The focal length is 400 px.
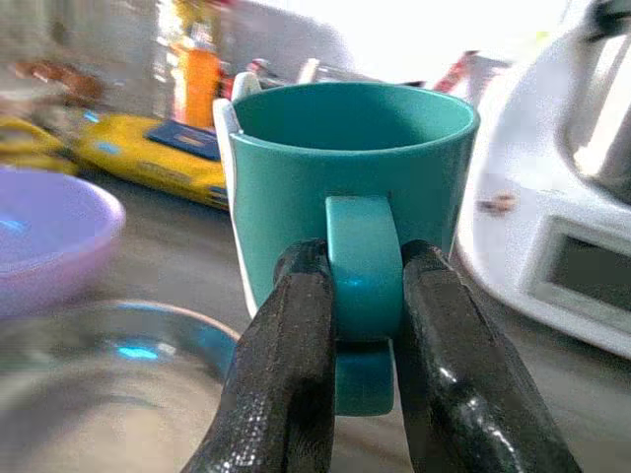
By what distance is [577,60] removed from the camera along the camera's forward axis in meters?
0.414

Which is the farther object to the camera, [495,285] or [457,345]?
[495,285]

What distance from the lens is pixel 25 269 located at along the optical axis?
0.190 metres

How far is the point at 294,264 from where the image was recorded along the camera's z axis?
8.1 cm

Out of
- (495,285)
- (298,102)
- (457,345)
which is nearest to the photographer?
(457,345)

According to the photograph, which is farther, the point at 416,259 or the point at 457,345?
the point at 416,259

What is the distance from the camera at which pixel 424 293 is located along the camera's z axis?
6.9 cm

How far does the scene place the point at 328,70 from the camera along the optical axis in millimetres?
624

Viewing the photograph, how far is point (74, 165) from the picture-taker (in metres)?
0.434

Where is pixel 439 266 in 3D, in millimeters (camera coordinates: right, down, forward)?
(24, 7, 77)

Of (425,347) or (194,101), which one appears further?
(194,101)

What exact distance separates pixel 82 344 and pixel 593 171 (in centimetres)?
44.1

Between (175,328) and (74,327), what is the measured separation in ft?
0.170

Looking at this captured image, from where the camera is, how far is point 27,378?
194 mm

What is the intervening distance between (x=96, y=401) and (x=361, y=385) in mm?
170

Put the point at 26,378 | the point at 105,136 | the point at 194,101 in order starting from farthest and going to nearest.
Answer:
the point at 194,101, the point at 105,136, the point at 26,378

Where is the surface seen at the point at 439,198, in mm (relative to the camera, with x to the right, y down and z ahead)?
(33, -9, 108)

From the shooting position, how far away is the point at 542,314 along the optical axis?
0.347 metres

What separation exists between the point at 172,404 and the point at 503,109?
0.403 meters

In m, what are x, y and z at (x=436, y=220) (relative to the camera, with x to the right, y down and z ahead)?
(0.034, -0.003, 0.112)

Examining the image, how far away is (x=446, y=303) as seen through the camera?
0.067 metres

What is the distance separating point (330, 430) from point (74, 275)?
0.198m

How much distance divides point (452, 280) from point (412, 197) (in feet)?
0.111
